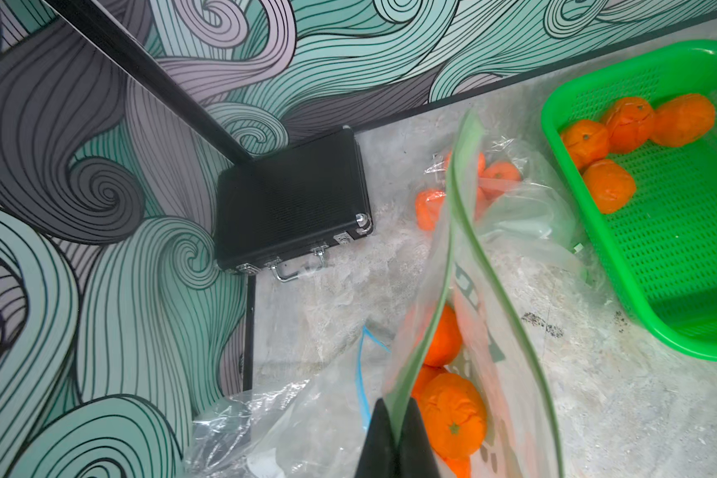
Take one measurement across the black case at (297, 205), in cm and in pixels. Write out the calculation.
True size ≈ 30.7 cm
Opposite edges: (215, 235), (365, 182)
Apparent size = √((365 − 215)² + (235 − 182)²) = 159 px
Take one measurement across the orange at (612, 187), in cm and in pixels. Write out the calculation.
True size ≈ 7.0 cm
Opposite edges: (598, 160), (622, 206)
Apparent size = √((622 − 598)² + (206 − 160)²) = 52 px
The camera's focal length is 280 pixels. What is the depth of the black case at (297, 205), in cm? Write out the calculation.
Depth = focal length × true size / apparent size = 280 × 30.7 / 159 = 54.1 cm
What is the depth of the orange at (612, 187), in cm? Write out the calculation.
Depth = focal length × true size / apparent size = 280 × 7.0 / 52 = 37.7 cm
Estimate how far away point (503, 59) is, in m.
0.55
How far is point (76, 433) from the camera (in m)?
0.31
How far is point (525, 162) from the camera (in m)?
0.44
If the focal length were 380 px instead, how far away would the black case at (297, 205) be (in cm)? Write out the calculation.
Depth = focal length × true size / apparent size = 380 × 30.7 / 159 = 73.4 cm
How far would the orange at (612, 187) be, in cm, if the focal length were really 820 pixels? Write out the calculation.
Depth = focal length × true size / apparent size = 820 × 7.0 / 52 = 110.4 cm
